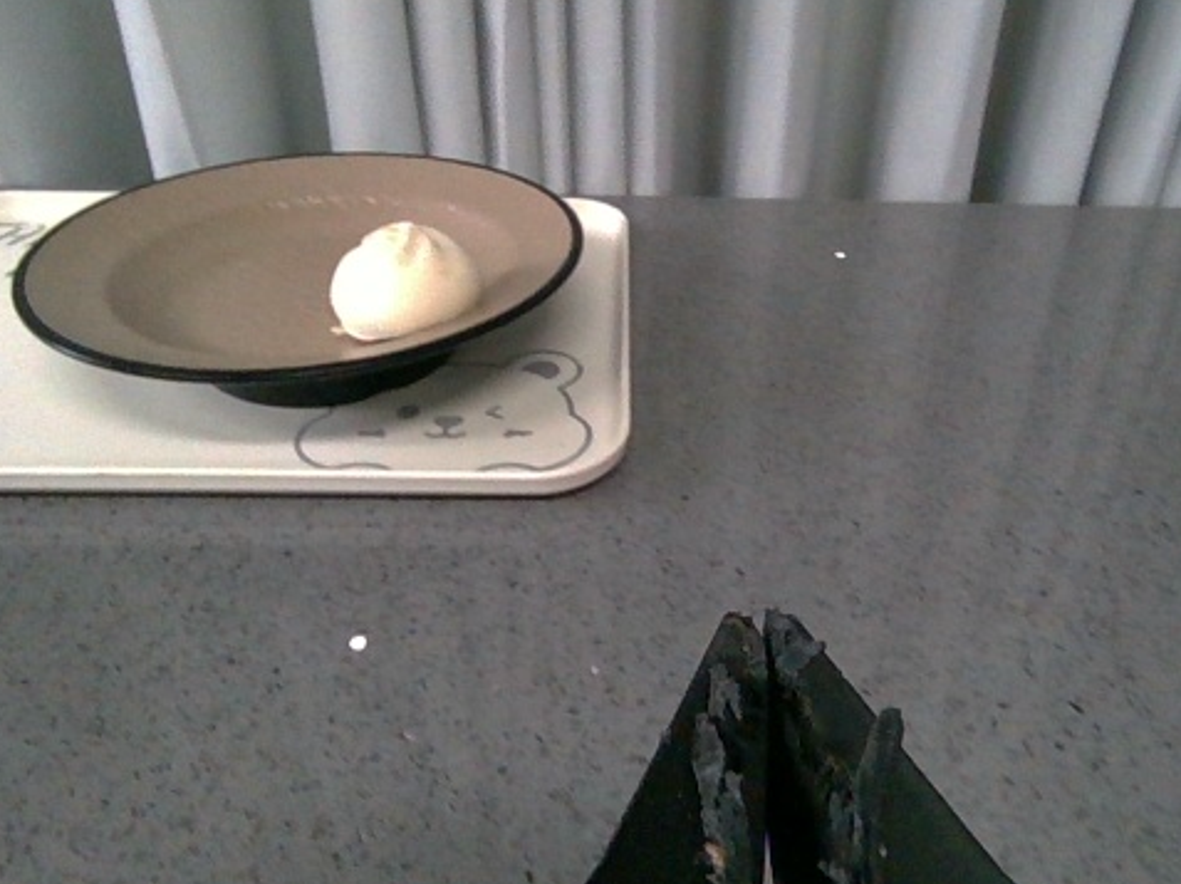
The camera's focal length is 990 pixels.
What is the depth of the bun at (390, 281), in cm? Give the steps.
Actual size ~ 5.8 cm
Edge pixels: (329, 299), (472, 258)
Apparent size = sqrt((472 - 329)**2 + (299 - 258)**2) = 149 px
Depth = focal length * actual size / apparent size = 990 * 5.8 / 149 = 38.5 cm
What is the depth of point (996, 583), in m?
0.33
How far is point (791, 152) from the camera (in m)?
0.63
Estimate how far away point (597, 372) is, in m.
0.43
